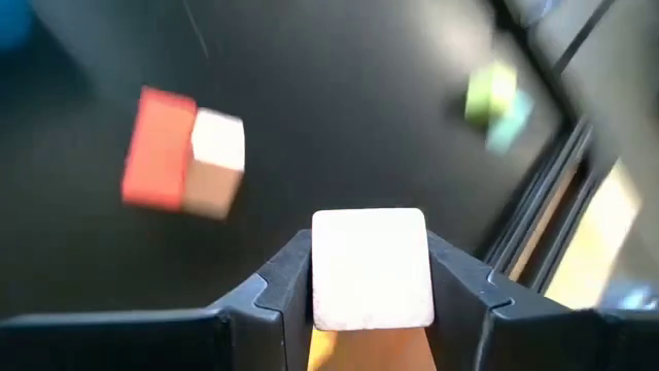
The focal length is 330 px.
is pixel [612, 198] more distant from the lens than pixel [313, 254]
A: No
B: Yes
B
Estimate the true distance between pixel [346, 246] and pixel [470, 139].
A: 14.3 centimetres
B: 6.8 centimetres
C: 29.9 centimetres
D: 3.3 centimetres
C
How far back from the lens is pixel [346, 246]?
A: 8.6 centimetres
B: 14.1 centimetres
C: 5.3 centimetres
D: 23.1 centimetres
A
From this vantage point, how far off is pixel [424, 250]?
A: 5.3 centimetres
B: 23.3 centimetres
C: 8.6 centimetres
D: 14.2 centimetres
C
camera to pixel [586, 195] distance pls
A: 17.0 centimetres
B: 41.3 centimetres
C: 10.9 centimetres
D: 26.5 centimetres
B
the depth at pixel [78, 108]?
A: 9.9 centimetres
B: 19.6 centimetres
B
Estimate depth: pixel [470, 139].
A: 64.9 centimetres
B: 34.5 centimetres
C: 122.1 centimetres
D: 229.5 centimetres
B
